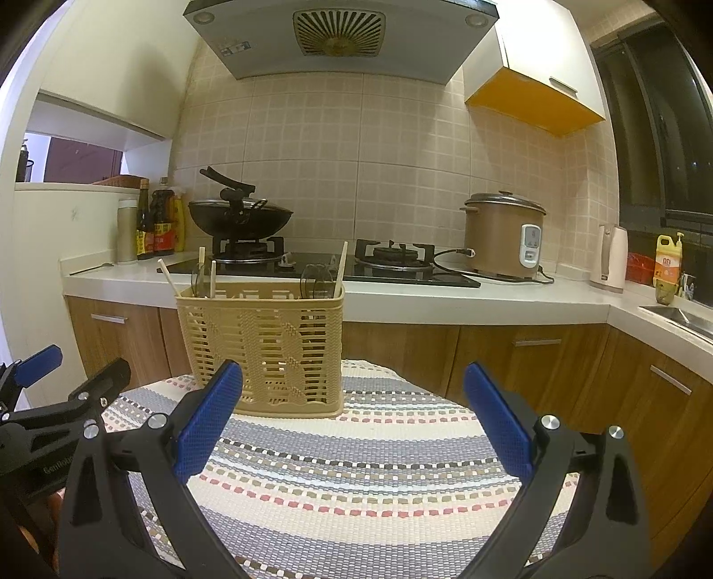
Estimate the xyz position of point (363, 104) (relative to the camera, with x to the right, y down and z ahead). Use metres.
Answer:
(0.032, -0.725, 0.898)

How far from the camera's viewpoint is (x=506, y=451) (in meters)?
0.067

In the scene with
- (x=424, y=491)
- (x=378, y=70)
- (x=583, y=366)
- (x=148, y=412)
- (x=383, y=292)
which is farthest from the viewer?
(x=378, y=70)

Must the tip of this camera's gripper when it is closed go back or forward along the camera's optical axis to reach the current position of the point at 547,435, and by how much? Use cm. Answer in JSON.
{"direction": "back", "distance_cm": 7.3}

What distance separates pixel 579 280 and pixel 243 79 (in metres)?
1.655

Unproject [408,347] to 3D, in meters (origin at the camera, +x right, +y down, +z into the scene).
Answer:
(0.099, 0.106, 0.490)

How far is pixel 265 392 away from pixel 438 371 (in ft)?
1.149

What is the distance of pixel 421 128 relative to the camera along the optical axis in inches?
36.42

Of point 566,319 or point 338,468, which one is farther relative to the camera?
point 566,319

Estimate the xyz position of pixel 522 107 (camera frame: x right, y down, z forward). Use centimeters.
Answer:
(68.8, -75.1, 78.2)

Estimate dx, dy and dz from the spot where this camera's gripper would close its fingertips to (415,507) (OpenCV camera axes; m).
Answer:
(0.049, 0.147, 0.043)

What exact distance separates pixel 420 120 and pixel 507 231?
0.582 metres

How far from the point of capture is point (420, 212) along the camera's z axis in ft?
3.290

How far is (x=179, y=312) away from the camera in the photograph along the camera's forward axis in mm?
256

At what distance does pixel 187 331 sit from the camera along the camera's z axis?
0.862ft

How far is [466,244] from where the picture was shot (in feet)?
2.674

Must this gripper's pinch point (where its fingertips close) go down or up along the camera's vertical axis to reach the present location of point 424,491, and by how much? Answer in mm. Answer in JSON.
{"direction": "down", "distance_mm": 143}

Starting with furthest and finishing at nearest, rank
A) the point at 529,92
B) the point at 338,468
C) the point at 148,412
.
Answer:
the point at 529,92
the point at 148,412
the point at 338,468

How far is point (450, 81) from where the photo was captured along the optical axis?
0.870 metres

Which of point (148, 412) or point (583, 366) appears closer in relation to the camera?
point (148, 412)

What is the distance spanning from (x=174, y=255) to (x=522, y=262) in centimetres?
112.7

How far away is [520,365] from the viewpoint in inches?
20.14

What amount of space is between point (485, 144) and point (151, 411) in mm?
1303

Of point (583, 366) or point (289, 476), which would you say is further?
point (583, 366)

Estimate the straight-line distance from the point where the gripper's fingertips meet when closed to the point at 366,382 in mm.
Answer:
260

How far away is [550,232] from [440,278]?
885 millimetres

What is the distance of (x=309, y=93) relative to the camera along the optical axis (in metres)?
0.879
